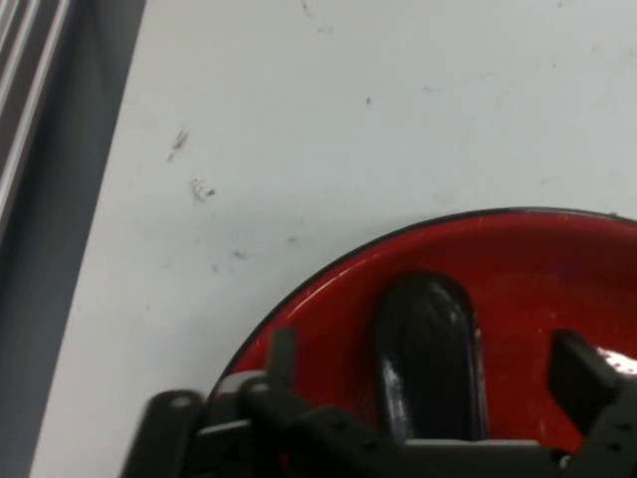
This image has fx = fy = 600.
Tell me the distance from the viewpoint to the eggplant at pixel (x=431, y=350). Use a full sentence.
Relative to the camera, the eggplant at pixel (x=431, y=350) sits at a depth of 21.5 centimetres.
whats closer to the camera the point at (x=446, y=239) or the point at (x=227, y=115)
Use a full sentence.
Between the point at (x=227, y=115) and the point at (x=446, y=239), the nearer to the camera turns out to be the point at (x=446, y=239).
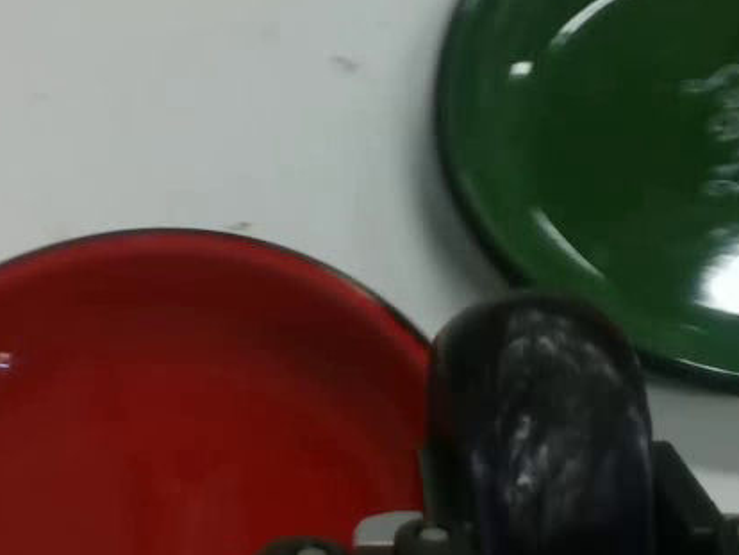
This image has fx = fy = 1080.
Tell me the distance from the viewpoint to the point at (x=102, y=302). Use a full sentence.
Relative to the camera, the point at (x=102, y=302) sits at a depth of 35.8 centimetres.
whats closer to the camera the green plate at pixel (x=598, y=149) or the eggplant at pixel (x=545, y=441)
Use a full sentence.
Between the eggplant at pixel (x=545, y=441) and the green plate at pixel (x=598, y=149), the nearer to the camera turns out to be the eggplant.
